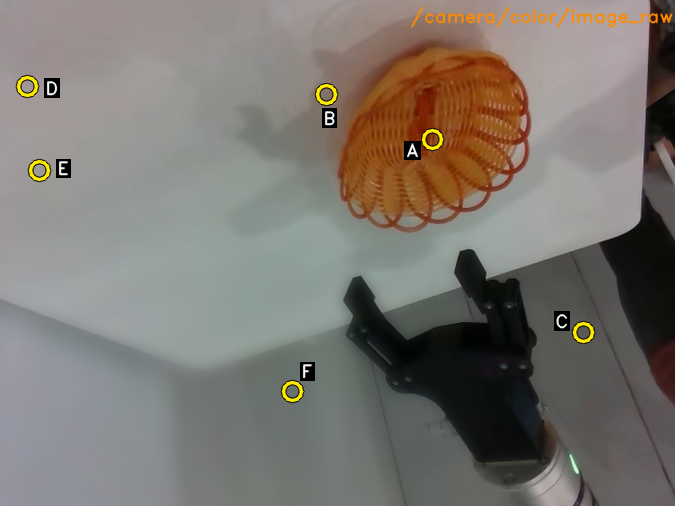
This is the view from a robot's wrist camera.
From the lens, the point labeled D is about 41.7 cm away.
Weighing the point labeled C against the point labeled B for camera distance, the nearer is the point labeled B.
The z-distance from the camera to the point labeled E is 49.0 cm.
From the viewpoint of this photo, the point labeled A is 46.4 cm away.
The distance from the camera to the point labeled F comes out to 135.7 cm.
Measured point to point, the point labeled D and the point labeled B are 19.4 cm apart.
